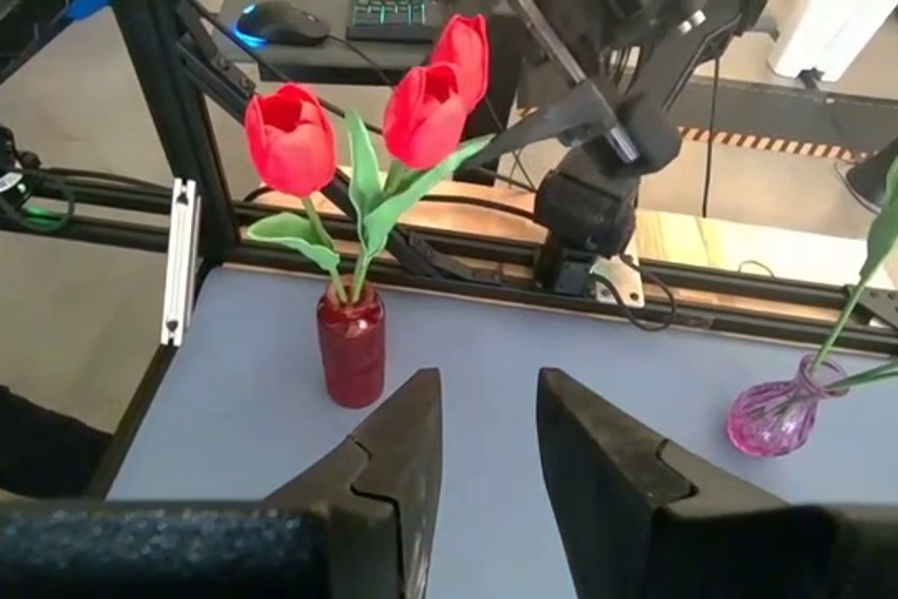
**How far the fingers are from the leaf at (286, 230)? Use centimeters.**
Measured at the fingertips, my distance to the leaf at (286, 230) is 23.0 cm.

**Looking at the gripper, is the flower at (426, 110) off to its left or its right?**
To center on the flower at (426, 110), the arm must translate left.

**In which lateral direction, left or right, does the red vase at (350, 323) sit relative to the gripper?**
For alignment with the red vase at (350, 323), the direction of travel is left.

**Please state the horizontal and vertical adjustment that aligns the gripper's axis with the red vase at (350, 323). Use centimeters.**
To line the gripper up with the red vase at (350, 323) in its own frame, it should move 7.7 cm left and 9.7 cm down.

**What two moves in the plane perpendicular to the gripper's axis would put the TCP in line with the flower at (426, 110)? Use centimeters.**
The in-plane displacement from the gripper axis to the flower at (426, 110) amounts to 1.7 cm left and 5.2 cm up.

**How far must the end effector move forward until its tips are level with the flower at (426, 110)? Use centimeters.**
In the pointing direction, the distance still to close between the jaws and the flower at (426, 110) is 14.4 cm.

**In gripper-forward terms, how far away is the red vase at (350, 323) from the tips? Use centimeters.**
The approach depth from the fingertips to the red vase at (350, 323) is about 26.6 cm.

